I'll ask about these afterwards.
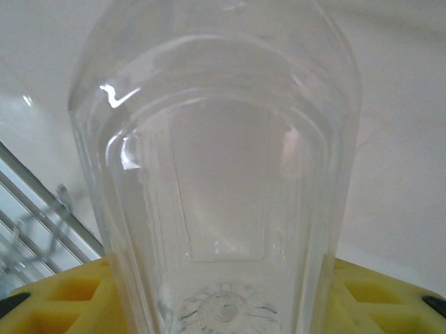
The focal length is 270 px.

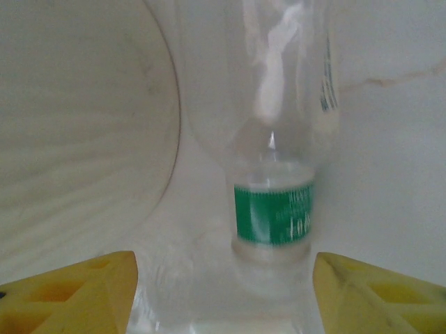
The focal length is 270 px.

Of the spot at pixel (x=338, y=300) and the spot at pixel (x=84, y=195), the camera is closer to the spot at pixel (x=338, y=300).
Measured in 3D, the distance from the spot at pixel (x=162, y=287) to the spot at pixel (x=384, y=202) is 17 centimetres.
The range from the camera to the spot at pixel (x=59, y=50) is 10 centimetres.
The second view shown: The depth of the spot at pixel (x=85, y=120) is 11 centimetres.
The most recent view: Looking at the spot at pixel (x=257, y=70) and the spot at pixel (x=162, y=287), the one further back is the spot at pixel (x=162, y=287).
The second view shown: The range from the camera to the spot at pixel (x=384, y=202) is 14 centimetres.
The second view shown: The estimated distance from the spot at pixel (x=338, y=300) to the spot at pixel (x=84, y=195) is 11 centimetres.
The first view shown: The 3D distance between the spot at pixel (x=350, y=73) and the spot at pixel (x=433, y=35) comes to 6 centimetres.
